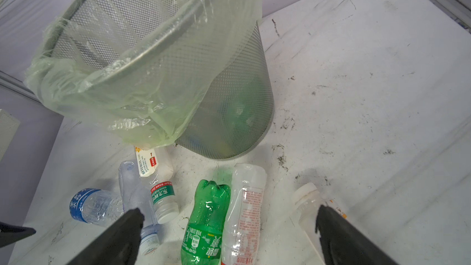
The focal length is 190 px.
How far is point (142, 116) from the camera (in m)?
0.173
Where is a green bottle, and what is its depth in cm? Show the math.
Location: (201, 241)
Edge pixels: (186, 229), (221, 235)
Apparent size = √((221 - 186)² + (235 - 229)²) = 36 px
Physical size ≈ 5.6 cm
Depth = focal length × physical size / apparent size = 190 × 5.6 / 36 = 29.6 cm
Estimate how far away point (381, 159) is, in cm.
28.0
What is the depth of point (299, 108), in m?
0.366
